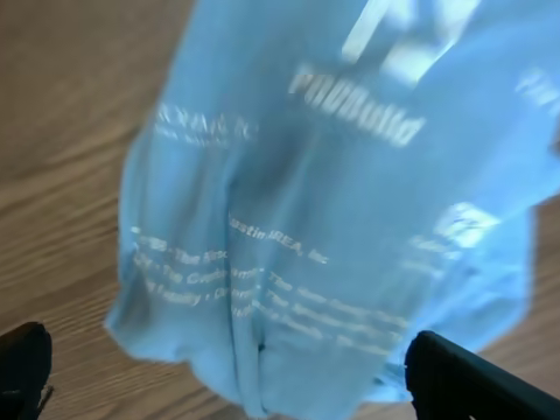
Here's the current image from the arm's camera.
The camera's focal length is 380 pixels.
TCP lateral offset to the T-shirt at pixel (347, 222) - 4.9 cm right
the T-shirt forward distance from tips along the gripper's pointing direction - 7.1 cm
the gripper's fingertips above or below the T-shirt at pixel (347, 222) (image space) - below
